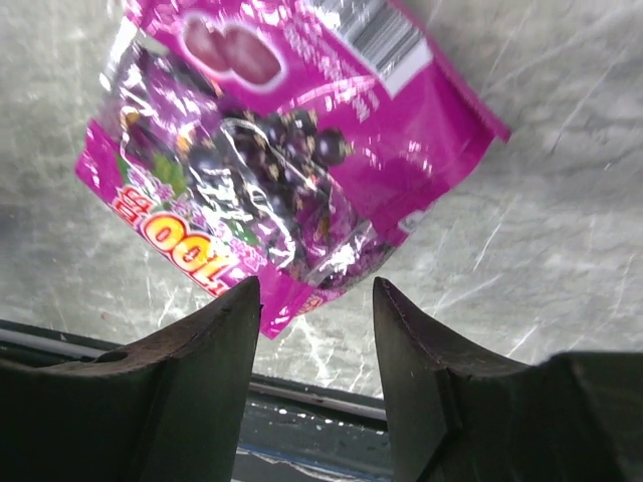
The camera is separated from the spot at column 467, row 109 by 137 millimetres.
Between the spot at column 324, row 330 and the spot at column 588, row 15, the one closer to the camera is the spot at column 588, row 15.
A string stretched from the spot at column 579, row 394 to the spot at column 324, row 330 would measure 247 millimetres.
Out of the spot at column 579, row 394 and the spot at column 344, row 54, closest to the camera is the spot at column 579, row 394.
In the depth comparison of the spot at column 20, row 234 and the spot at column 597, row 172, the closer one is the spot at column 597, row 172.
